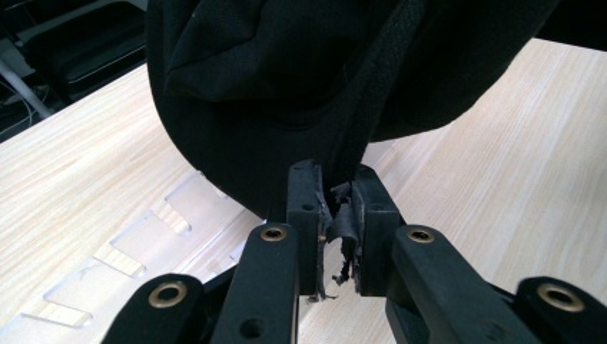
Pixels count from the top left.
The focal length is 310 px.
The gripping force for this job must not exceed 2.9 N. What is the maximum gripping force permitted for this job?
The maximum permitted gripping force is 2.9 N.
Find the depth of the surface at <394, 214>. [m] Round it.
0.08 metres
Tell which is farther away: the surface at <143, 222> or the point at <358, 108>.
The surface at <143, 222>
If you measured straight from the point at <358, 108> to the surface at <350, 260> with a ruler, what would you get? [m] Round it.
0.04 metres
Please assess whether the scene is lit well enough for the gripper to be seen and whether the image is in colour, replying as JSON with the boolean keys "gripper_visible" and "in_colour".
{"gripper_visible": true, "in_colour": true}
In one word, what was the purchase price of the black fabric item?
Unknown
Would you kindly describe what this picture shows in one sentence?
The picture shows a black two-fingered gripper with worn fingertips at a black fabric item, above a light wood-grain surface on which a clear slotted plastic piece lies.
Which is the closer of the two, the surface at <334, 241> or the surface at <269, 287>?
The surface at <269, 287>
